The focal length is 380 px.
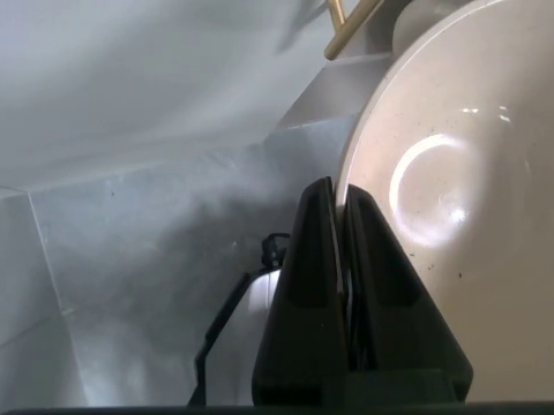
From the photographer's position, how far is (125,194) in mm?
760

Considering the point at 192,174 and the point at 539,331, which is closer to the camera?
the point at 539,331

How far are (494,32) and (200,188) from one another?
2.310 ft

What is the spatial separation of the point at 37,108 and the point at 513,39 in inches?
14.49

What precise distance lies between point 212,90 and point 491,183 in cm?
31.6

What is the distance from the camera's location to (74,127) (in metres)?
0.415

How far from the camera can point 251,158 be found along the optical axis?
0.827m

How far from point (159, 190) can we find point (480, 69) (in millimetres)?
702

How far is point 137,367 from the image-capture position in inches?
30.45

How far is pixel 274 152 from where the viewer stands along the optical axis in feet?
2.758

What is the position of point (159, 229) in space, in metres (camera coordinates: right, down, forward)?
(-0.233, 0.046, 0.778)

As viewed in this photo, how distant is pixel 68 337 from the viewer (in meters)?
0.734

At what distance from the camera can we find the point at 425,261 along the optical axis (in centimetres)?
18.7

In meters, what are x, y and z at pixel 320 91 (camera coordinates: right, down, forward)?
(0.093, -0.246, 0.800)

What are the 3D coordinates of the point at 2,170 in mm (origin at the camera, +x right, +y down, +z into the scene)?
(-332, -45, 486)

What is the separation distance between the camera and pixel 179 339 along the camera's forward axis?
79.3cm

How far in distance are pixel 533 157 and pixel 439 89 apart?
0.065 meters

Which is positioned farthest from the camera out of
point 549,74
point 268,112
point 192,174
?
point 192,174

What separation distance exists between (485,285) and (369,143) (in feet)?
0.339

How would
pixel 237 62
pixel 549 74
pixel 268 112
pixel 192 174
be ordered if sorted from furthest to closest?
1. pixel 192 174
2. pixel 268 112
3. pixel 237 62
4. pixel 549 74

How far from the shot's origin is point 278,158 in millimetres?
842

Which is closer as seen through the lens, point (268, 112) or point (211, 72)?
point (211, 72)
